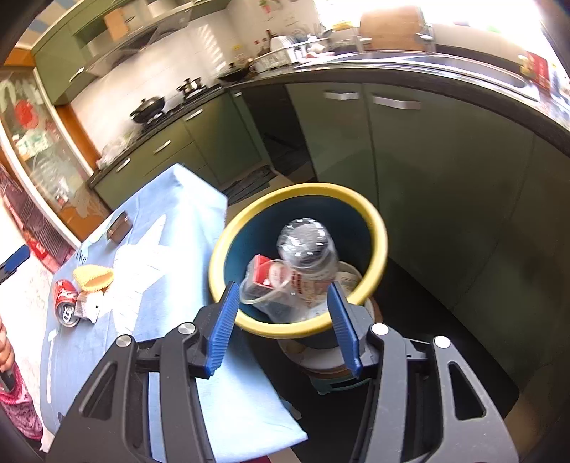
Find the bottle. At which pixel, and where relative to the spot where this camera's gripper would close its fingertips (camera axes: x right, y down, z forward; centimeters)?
[308, 251], offset (3.0, -1.5, 12.5)

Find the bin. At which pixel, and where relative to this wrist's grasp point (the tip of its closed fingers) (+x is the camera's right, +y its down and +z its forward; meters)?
(378,221), offset (0.114, -0.051, 0.115)

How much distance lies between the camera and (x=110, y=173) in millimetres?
1214

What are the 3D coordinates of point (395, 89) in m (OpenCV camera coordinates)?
(0.235, -0.298, 0.338)

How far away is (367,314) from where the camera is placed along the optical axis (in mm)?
86

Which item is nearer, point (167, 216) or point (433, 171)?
point (167, 216)

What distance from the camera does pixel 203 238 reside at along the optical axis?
0.370 metres

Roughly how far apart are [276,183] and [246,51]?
51.11 inches

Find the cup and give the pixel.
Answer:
(269, 297)

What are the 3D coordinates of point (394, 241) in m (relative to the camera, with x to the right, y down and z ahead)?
(0.405, 0.030, 0.717)

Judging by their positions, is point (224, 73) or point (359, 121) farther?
point (224, 73)

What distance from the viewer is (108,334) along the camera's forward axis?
0.679 feet

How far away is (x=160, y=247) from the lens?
0.289m

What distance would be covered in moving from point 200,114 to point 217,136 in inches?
8.91

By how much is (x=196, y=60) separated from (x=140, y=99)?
2.054 ft

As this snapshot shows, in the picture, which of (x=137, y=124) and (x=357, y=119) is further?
(x=137, y=124)

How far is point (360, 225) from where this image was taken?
0.935 feet

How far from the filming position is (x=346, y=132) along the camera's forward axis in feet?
1.949

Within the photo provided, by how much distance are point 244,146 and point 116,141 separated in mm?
1164

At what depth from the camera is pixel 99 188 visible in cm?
121.4
